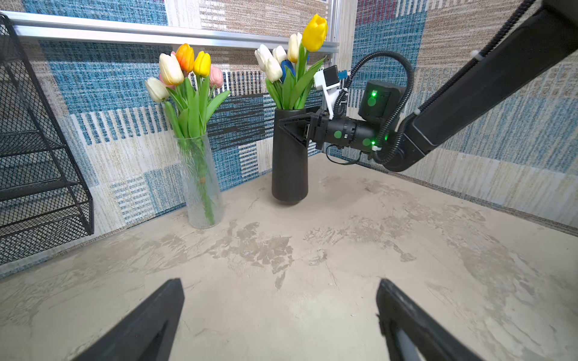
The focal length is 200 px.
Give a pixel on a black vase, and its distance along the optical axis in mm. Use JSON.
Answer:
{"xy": [289, 174], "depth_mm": 481}

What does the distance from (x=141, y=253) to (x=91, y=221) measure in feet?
0.340

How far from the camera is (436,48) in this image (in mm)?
548

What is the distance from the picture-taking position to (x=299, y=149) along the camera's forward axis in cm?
46.4

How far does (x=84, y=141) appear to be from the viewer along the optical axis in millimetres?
420

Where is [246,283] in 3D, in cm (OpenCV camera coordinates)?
(-5.4, 17.5, 34.7)

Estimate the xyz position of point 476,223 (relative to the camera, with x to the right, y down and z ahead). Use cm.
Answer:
(45.6, 10.5, 46.3)

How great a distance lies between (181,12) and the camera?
0.455 m

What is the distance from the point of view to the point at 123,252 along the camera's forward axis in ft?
1.366

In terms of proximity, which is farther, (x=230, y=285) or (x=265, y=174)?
(x=265, y=174)

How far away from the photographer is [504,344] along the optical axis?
0.858ft

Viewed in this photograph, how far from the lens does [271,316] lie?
0.299 m

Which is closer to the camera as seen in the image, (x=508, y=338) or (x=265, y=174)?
(x=508, y=338)

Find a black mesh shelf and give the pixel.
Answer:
(38,174)

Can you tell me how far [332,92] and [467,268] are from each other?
38.7 centimetres

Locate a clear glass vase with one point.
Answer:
(203, 193)

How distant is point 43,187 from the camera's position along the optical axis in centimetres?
36.9

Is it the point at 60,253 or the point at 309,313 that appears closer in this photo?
the point at 309,313

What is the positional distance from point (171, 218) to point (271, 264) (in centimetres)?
29.1

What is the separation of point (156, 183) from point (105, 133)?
15.1 centimetres
